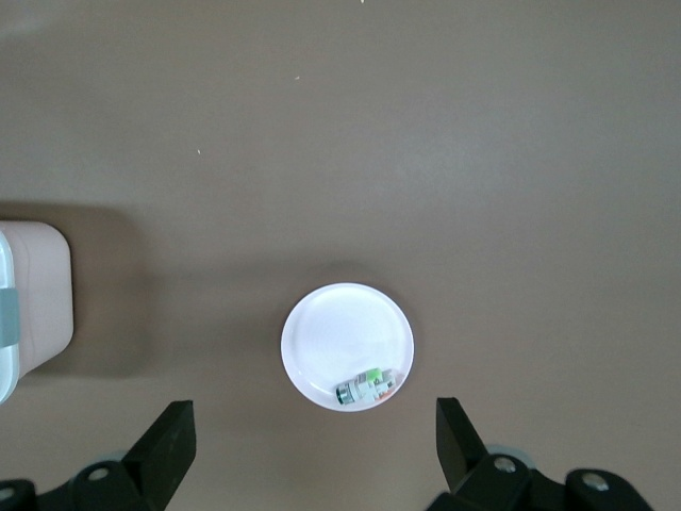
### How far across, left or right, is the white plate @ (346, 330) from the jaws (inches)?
Right by 0.8 inches

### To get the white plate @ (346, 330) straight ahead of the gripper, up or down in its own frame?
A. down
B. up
A.

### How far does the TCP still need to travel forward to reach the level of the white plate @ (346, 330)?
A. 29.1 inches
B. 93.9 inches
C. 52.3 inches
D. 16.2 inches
D.

